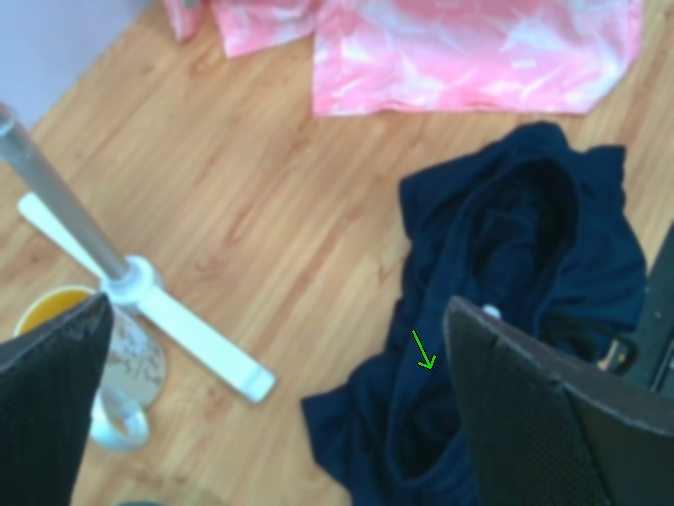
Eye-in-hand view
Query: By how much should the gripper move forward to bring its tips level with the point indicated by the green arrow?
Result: 121 mm
